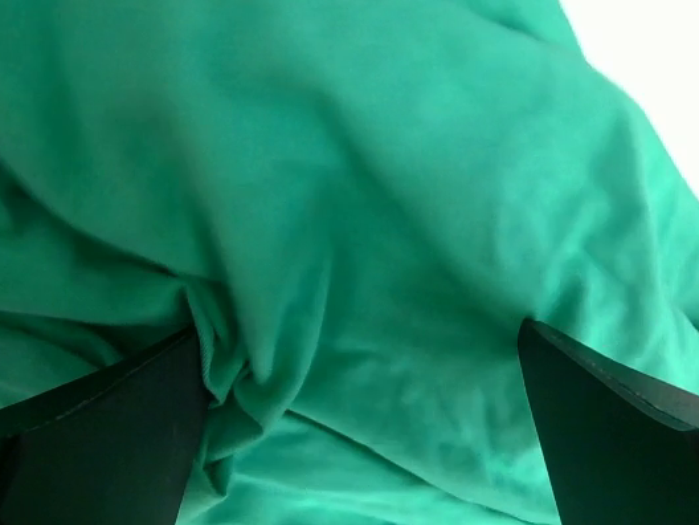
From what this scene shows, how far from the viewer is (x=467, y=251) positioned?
127mm

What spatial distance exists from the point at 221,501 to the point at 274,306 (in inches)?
2.60

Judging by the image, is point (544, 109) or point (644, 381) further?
point (544, 109)

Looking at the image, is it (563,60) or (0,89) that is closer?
(0,89)

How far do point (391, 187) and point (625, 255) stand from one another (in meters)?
0.070

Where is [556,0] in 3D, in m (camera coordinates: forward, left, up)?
(0.124, -0.050, 0.064)

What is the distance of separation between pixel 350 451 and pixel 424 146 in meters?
0.090

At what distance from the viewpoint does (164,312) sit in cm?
12.2

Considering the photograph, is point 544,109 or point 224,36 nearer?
point 224,36

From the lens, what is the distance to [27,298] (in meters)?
0.111

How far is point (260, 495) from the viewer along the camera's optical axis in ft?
0.494

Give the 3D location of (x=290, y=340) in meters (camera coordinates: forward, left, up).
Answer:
(0.125, 0.014, -0.019)

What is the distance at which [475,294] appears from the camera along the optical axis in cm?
13.4

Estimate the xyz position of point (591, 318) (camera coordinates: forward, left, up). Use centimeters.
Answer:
(14.0, -6.7, -1.6)

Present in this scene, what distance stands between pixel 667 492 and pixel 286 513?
114 mm

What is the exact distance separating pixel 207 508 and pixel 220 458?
1.6 centimetres

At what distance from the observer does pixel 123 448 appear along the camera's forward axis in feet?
0.318

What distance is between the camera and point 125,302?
0.117 metres

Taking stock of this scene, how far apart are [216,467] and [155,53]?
0.341 feet

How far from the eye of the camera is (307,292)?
0.408ft

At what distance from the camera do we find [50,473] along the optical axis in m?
0.076
